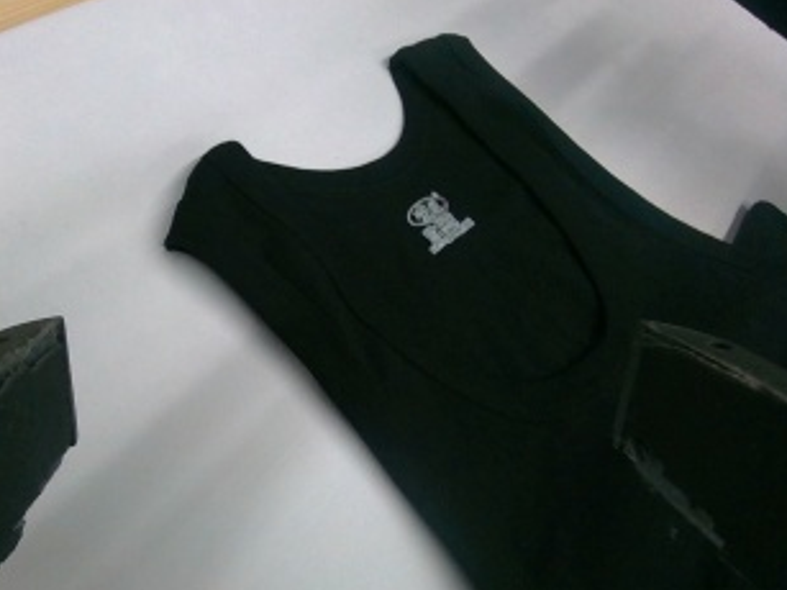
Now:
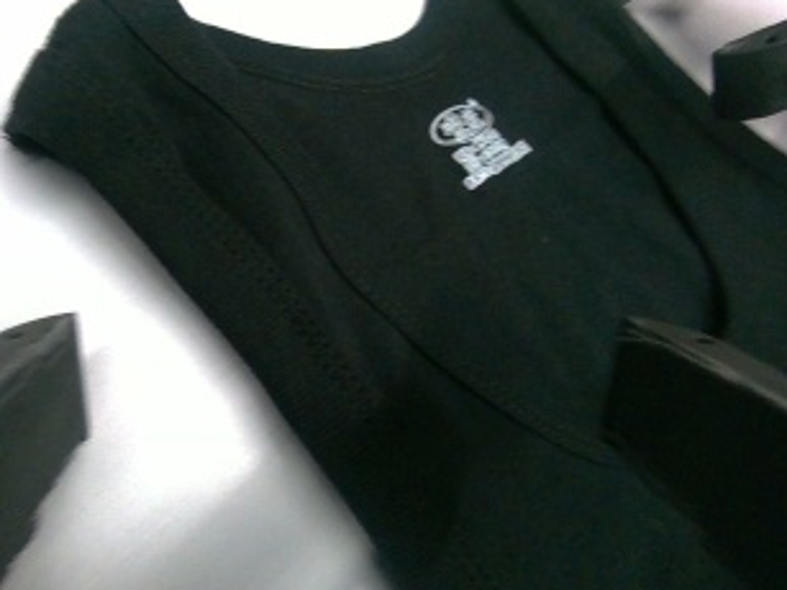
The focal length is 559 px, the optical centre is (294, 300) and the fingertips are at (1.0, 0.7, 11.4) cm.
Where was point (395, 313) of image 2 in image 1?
[386, 334]
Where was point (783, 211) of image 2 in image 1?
[656, 252]
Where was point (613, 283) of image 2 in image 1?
[529, 308]
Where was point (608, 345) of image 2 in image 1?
[524, 348]
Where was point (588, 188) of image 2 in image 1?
[514, 246]
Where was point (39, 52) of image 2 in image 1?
[180, 201]
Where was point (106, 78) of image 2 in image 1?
[219, 210]
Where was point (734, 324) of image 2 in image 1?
[610, 332]
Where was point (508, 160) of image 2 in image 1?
[458, 232]
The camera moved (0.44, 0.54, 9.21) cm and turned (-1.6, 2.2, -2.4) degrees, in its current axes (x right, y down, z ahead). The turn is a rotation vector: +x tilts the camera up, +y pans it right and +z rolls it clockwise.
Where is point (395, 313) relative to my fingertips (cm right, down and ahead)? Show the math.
Same point in image 1: (386, 334)
Lens distortion: small
With the camera's turn undone = (386, 334) rotated by (1.6, -2.2, 2.4) degrees = (363, 322)
Parallax in x = 363 − 395 = -32 px
Pixels from centre = 363 − 294 = 69 px
Depth = (focal length × move right − pixels from centre × move ahead) / parallax = (559 × 0.44 − 69 × 9.21) / (-32) = (245.96 − 635.49) / (-32) = -389.53 / (-32) = 12.2 cm
Right of the camera = (x − centre x) × depth / focal length = (395 − 294) × 12.2 / 559 = 2.2 cm
Down from the camera = (y − centre y) × depth / focal length = (313 − 300) × 12.2 / 559 = 0.3 cm
Offset = (right, down, depth) − fingertips = (2.2, 0.3, 12.2) − (1.0, 0.7, 11.4) = (1.2, -0.4, 0.8) cm
Would the fingertips close on that exact spot? maybe
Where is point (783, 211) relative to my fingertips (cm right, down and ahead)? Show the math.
Same point in image 1: (656, 252)
Lens distortion: small
With the camera's turn undone = (656, 252) rotated by (1.6, -2.2, 2.4) degrees = (629, 252)
Parallax in x = 629 − 783 = -154 px
Pixels from centre = 629 − 294 = 335 px
Depth = (focal length × move right − pixels from centre × move ahead) / parallax = (559 × 0.44 − 335 × 9.21) / (-154) = (245.96 − 3085.35) / (-154) = -2839.39 / (-154) = 18.4 cm
Right of the camera ≈ 16.3 cm
Down from the camera ≈ -3.0 cm
Offset = (right, down, depth) − fingertips = (16.3, -3.0, 18.4) − (1.0, 0.7, 11.4) = (15.3, -3.7, 7.0) cm
Would the fingertips close on that exact spot? no
